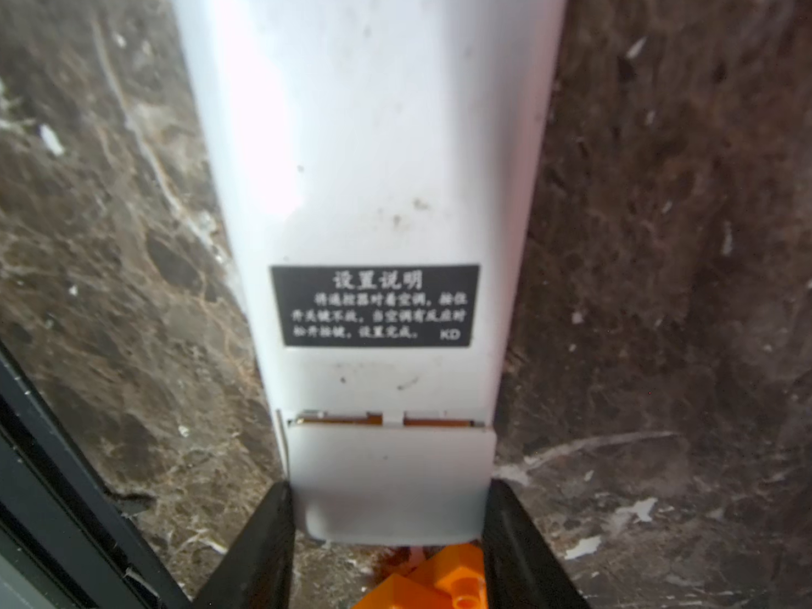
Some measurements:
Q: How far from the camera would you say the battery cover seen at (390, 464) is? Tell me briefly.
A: 8.5 centimetres, roughly.
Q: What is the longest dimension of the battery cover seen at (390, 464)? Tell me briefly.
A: Best guess, 4.6 centimetres.
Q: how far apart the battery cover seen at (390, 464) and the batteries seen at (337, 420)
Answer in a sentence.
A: It's about 1.5 centimetres.
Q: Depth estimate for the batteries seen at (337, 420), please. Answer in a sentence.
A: The camera is 8.4 centimetres from the batteries seen at (337, 420).
